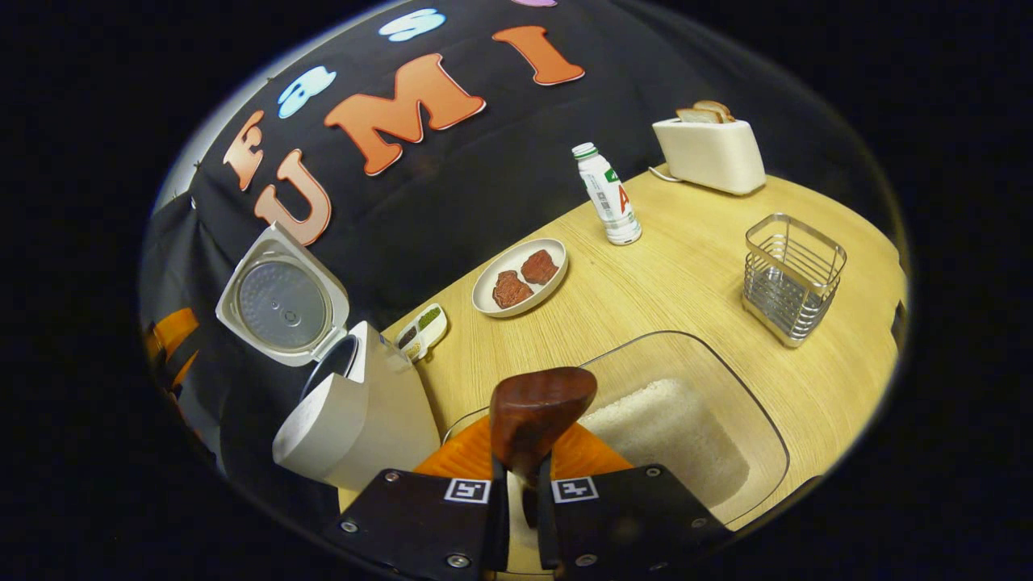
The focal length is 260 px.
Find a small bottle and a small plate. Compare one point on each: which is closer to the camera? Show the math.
Small bottle: at (608, 194), depth ≈ 35.0 cm
Small plate: at (514, 257), depth ≈ 56.9 cm
Comparison: 35.0 < 56.9
Closer to the camera: small bottle
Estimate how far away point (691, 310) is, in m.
0.260
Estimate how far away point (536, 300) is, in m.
0.418
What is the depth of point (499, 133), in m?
0.537
